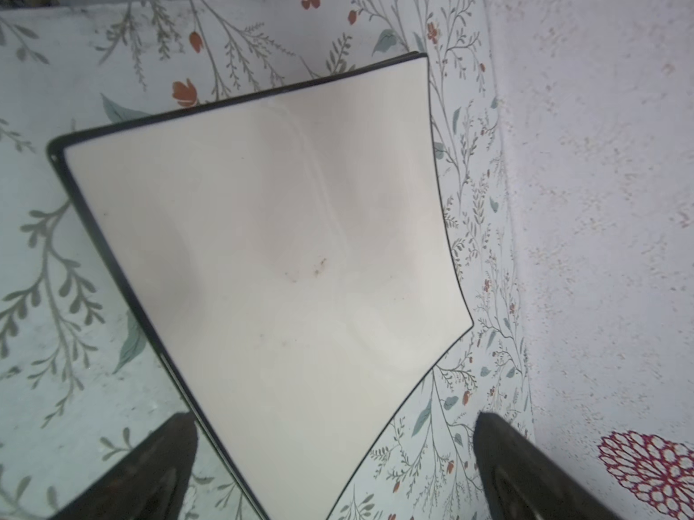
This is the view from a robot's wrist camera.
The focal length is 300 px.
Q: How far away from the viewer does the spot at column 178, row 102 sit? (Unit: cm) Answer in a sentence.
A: The estimated depth of the spot at column 178, row 102 from the camera is 14.0 cm.
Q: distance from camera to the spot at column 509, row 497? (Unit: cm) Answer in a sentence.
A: As far as I can tell, the spot at column 509, row 497 is 8.1 cm from the camera.
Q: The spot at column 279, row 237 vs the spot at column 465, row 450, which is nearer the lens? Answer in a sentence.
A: Weighing the spot at column 279, row 237 against the spot at column 465, row 450 for camera distance, the nearer is the spot at column 279, row 237.
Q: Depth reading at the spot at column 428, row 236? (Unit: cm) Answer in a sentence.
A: Looking through the camera, the spot at column 428, row 236 is about 24.8 cm away.
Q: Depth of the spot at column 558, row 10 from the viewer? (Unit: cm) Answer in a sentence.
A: From the lens, the spot at column 558, row 10 is about 31.9 cm away.
